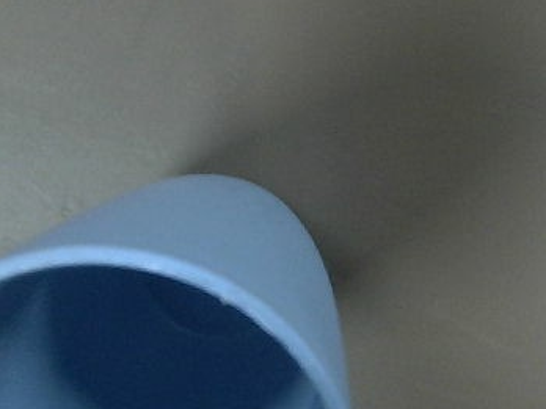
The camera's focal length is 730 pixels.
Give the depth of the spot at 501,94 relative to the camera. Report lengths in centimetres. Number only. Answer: 19.6
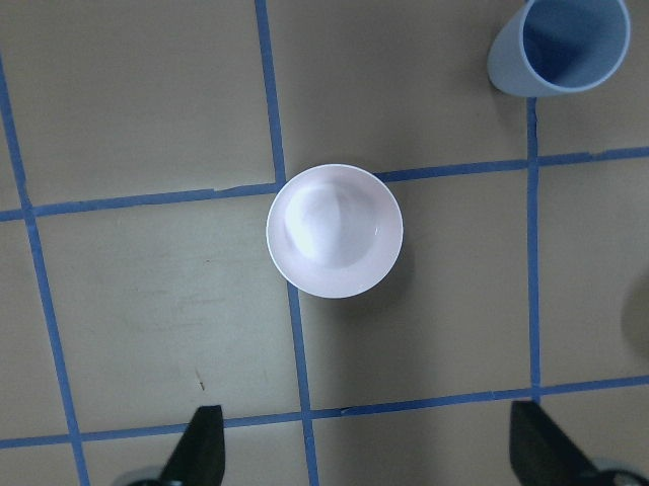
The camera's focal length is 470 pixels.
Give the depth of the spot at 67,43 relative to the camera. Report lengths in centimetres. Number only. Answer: 41.7
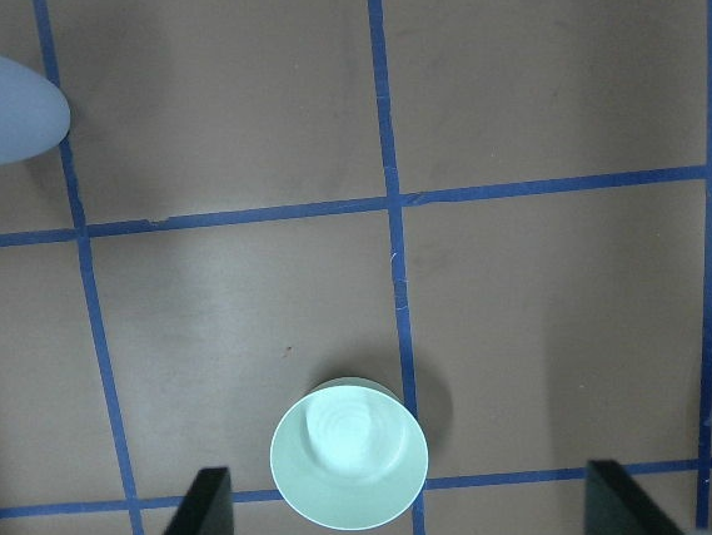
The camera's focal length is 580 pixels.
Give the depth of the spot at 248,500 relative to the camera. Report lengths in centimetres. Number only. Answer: 49.7
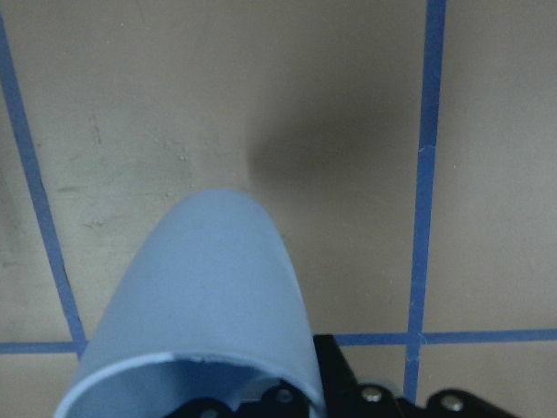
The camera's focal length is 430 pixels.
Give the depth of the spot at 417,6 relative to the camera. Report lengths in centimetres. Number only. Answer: 21.8
